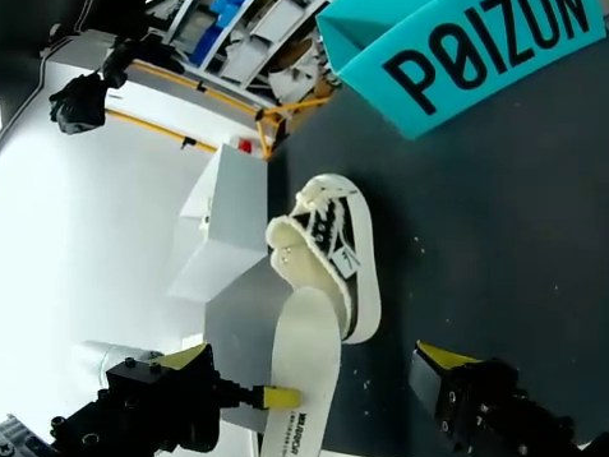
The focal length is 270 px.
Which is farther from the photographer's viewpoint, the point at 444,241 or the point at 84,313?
the point at 84,313

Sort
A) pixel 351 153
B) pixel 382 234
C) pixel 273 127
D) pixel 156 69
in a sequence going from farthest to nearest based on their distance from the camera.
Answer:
pixel 273 127
pixel 156 69
pixel 351 153
pixel 382 234

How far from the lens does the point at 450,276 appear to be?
256 mm

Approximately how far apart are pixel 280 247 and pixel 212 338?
535mm

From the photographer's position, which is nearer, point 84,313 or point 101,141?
point 84,313

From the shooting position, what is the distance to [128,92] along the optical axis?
167.1cm

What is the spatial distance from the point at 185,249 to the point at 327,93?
5.694 ft

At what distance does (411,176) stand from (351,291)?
17.1 cm

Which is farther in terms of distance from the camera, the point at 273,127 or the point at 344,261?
the point at 273,127

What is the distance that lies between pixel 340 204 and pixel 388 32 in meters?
0.230

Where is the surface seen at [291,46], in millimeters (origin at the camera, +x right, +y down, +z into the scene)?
(-133, -1706, 2104)

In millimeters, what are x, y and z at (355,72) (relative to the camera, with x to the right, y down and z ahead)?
(54, -175, 260)

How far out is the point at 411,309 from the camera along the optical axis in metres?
0.280

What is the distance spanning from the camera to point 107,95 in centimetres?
140.4

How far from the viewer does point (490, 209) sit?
23.6 centimetres

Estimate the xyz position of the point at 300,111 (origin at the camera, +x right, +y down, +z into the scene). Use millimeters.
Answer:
(-42, -1069, 2307)

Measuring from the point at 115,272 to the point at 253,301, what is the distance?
1306 mm

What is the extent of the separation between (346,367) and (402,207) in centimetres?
22.5

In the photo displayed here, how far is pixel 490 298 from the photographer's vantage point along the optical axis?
0.211 meters

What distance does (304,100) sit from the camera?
7.721 feet

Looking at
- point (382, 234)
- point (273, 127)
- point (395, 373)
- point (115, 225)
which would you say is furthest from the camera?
point (273, 127)

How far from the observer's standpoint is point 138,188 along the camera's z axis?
165.1cm

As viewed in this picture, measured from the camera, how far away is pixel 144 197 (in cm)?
165.8
